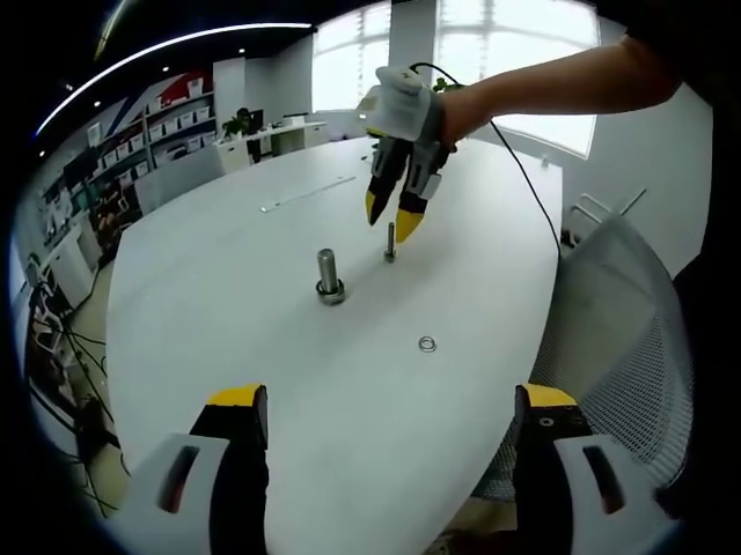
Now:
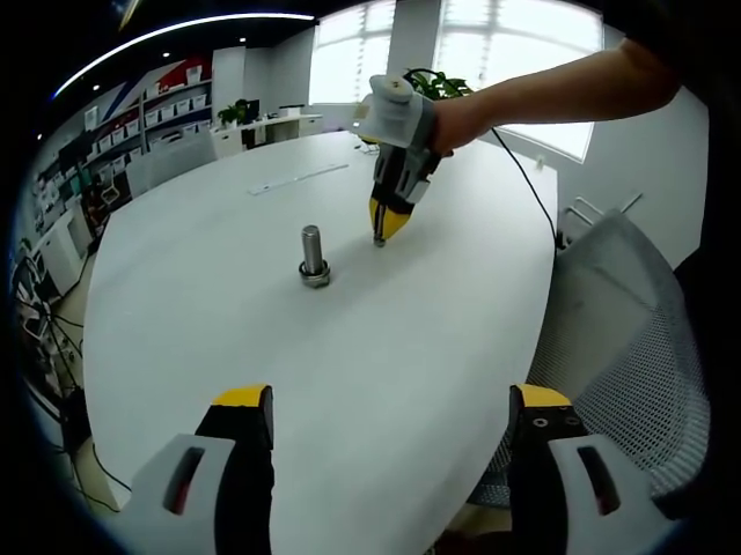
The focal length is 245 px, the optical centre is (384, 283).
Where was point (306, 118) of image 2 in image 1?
[310, 126]
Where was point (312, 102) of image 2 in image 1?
[315, 110]
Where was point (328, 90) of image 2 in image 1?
[330, 98]
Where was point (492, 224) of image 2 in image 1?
[498, 232]
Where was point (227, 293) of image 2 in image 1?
[248, 312]
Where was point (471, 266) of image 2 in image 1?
[478, 277]
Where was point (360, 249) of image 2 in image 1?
[373, 264]
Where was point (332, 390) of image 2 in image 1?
[352, 399]
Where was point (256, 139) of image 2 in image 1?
[262, 149]
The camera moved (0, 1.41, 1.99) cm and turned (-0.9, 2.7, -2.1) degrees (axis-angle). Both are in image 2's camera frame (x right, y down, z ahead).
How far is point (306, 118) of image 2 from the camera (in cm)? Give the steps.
Same point in image 1: (310, 126)
Lens distortion: too large to triangulate
Estimated depth: about 272.0 cm
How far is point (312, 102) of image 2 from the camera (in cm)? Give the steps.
Same point in image 1: (315, 110)
Lens distortion: too large to triangulate
Estimated depth: about 326.6 cm
